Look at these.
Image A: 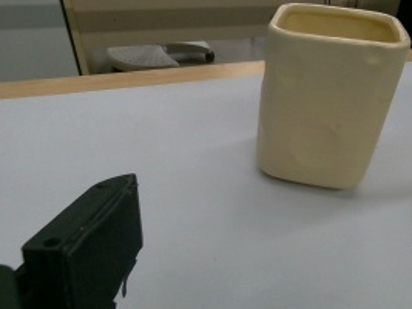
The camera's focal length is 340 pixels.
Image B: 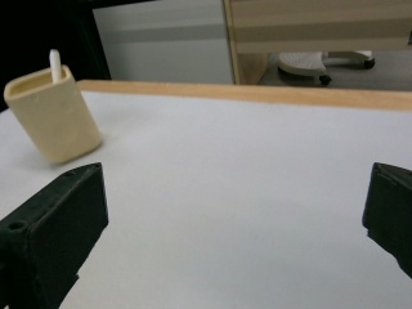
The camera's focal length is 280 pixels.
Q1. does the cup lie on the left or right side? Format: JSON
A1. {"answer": "left"}

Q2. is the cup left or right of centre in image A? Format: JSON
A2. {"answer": "right"}

